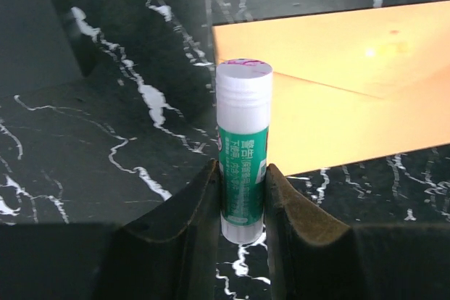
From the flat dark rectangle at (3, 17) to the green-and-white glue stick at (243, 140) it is 5 in.
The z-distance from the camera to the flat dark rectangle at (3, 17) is 5 in.
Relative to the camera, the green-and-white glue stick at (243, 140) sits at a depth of 4 in.
